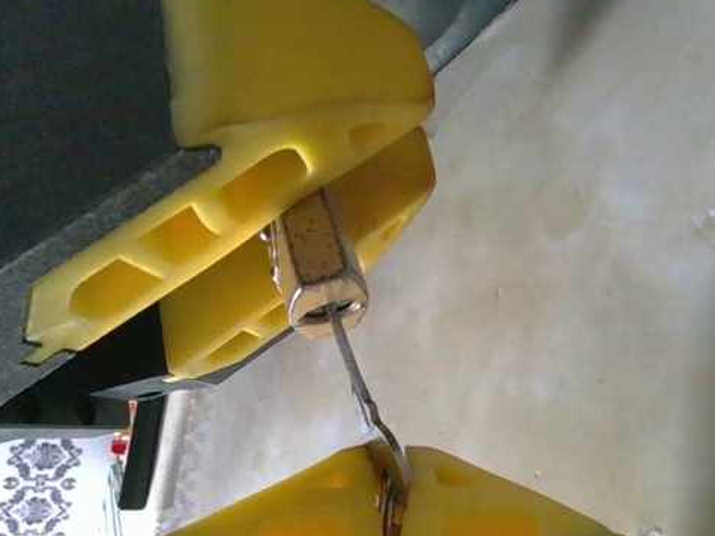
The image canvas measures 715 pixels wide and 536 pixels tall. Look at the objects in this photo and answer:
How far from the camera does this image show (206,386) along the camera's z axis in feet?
0.424

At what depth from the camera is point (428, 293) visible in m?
0.139

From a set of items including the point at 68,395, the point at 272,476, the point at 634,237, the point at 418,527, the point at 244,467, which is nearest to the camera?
the point at 418,527

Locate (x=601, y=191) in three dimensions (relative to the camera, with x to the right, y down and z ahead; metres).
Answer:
(0.040, -0.013, 0.096)

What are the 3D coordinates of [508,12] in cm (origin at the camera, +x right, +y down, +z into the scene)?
(3.3, -5.7, 12.8)

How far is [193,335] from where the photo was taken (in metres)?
0.109

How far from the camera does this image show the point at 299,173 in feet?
0.247

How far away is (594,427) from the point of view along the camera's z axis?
8.9 centimetres

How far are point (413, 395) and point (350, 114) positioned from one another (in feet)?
0.269

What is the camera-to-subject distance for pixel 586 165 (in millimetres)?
100

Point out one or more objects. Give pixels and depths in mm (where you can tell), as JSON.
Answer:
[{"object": "thin key", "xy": [356, 379]}, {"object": "padlock", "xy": [316, 269], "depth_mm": 80}]

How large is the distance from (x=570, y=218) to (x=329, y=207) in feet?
0.148

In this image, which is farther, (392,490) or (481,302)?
(481,302)

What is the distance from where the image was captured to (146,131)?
0.200 ft

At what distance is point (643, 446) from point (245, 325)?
6.8 centimetres

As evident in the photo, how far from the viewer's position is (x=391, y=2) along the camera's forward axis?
12.9 centimetres

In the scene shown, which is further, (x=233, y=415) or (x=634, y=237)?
(x=233, y=415)

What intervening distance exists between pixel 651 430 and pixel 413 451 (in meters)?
0.034
